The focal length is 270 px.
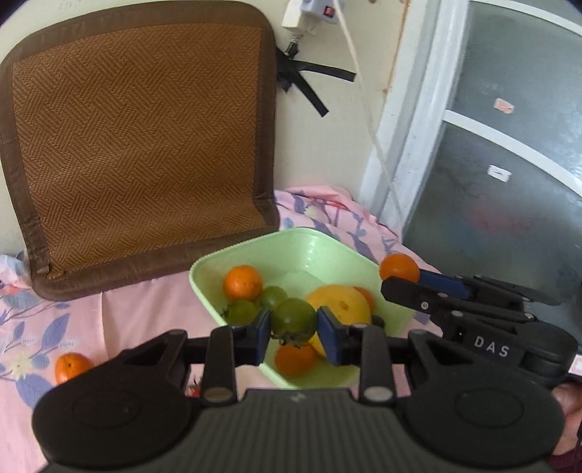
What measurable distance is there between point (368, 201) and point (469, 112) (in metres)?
0.299

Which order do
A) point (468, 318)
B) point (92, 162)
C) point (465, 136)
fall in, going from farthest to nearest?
point (465, 136)
point (92, 162)
point (468, 318)

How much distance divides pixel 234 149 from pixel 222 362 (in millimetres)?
330

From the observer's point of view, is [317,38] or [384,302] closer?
[384,302]

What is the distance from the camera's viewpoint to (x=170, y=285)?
0.283 meters

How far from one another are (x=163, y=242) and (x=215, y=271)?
0.117 meters

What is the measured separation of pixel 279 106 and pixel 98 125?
26.4 cm

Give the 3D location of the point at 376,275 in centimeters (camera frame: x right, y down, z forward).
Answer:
(8.5, 2.7, 28.5)

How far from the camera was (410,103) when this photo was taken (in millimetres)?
459

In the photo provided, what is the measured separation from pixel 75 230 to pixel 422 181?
1.956 feet

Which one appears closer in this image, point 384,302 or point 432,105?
point 384,302

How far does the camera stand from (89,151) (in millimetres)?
237

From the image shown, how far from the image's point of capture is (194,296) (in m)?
0.277

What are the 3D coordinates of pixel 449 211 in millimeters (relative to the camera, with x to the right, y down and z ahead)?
(291, -74, 458)

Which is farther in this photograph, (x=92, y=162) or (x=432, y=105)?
(x=432, y=105)

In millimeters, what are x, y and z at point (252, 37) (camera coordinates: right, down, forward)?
(-59, -276, 268)

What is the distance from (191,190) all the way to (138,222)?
0.285 ft

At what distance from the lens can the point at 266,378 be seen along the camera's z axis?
211 millimetres

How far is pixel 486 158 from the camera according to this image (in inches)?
14.51

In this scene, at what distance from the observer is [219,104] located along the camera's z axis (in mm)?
304

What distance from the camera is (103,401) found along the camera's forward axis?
4.6 cm

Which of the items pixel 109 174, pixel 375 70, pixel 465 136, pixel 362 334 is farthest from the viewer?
pixel 375 70

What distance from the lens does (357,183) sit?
584mm
